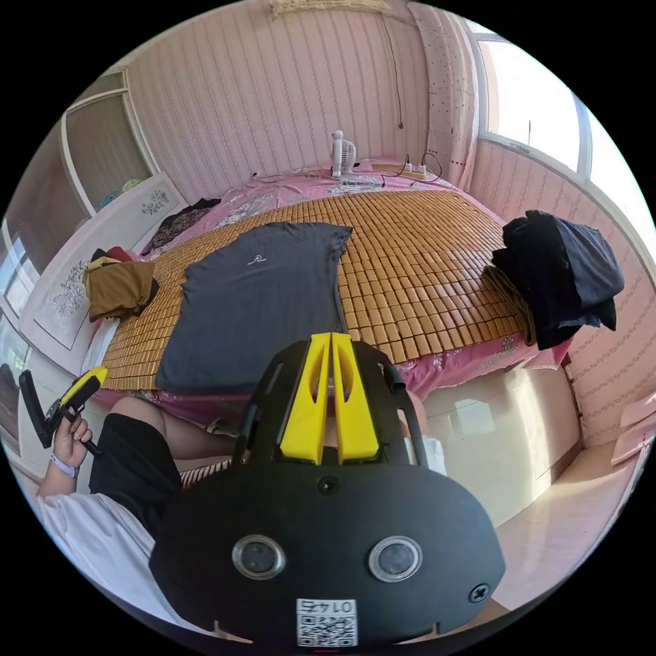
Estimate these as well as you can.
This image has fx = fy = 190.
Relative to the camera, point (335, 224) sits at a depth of 0.617m.
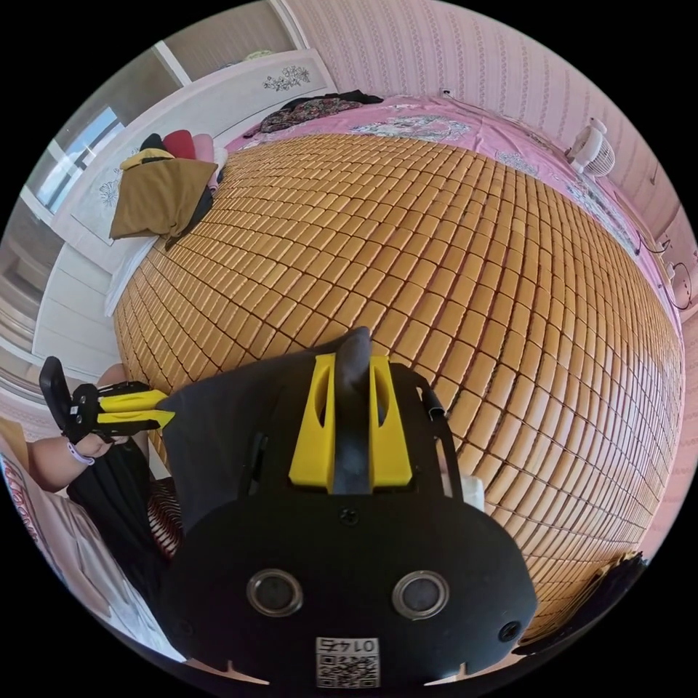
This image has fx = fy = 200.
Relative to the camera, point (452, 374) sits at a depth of 0.175m.
